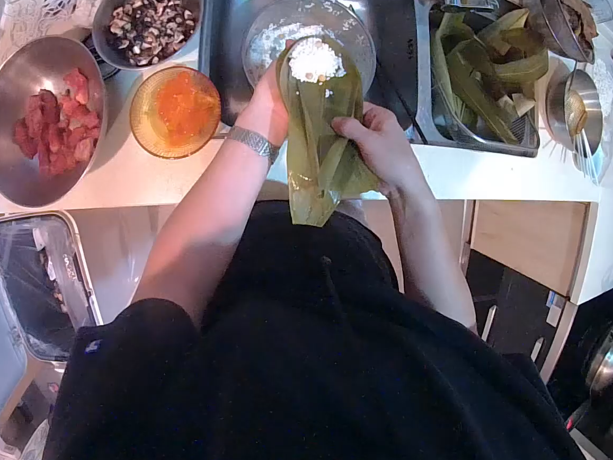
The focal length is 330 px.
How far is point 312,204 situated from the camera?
319 mm

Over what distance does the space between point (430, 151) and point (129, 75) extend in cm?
54.1

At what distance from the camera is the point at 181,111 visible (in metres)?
0.41

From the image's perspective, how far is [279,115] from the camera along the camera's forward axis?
13.40 inches

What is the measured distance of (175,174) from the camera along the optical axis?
18.62 inches

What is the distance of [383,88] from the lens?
1.997 ft

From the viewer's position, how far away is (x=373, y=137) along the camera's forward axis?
0.32 metres

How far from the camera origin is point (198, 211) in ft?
1.01

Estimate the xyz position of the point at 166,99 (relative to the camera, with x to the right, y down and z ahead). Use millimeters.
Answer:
(-197, -183, 402)

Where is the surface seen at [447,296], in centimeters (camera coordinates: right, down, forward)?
(16.0, 7.6, 34.0)

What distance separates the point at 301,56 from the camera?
0.34 meters

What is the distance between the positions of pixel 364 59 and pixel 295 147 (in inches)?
16.44

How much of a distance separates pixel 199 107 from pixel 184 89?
1.41 inches

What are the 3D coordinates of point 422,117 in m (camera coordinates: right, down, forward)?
(0.222, -0.215, 0.567)

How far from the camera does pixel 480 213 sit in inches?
55.43
